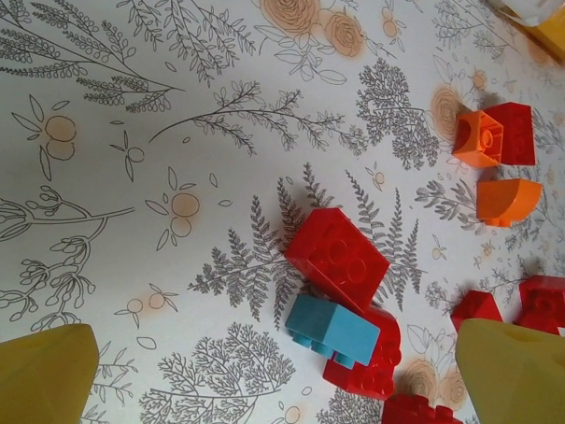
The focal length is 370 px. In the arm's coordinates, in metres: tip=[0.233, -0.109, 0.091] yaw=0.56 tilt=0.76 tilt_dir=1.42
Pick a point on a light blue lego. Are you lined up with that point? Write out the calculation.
Light blue lego: pixel (320, 325)
Where the gripper would land if lowered vertically: (181, 298)
Gap right in the image: about 0.058 m
Gap up in the image: about -0.014 m
Image right, in the arm's axes = (cos(yaw), sin(yaw)) = (cos(0.56), sin(0.56)) = (0.847, 0.531)
Image up, in the arm's axes = (-sin(yaw), cos(yaw)) = (-0.531, 0.847)
Move = gap right * image right + gap up * image up = 0.058 * (0.847, 0.531) + (-0.014) * (-0.531, 0.847) = (0.057, 0.019) m
Goal = tip + move = (0.233, -0.109) + (0.057, 0.019) = (0.290, -0.090) m
Distance to move = sqrt(0.057^2 + 0.019^2) = 0.060 m
Lined up (within 0.02 m)? 0.060 >= 0.02, so no
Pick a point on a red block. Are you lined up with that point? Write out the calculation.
Red block: pixel (329, 250)
Where the gripper would land if lowered vertically: (181, 298)
Gap right in the image: about 0.067 m
Gap up in the image: about 0.020 m
Image right, in the arm's axes = (cos(yaw), sin(yaw)) = (cos(0.56), sin(0.56)) = (0.847, 0.531)
Image up, in the arm's axes = (-sin(yaw), cos(yaw)) = (-0.531, 0.847)
Move = gap right * image right + gap up * image up = 0.067 * (0.847, 0.531) + 0.020 * (-0.531, 0.847) = (0.046, 0.053) m
Goal = tip + move = (0.233, -0.109) + (0.046, 0.053) = (0.279, -0.056) m
Distance to move = sqrt(0.046^2 + 0.053^2) = 0.070 m
Lined up (within 0.02 m)? 0.070 >= 0.02, so no
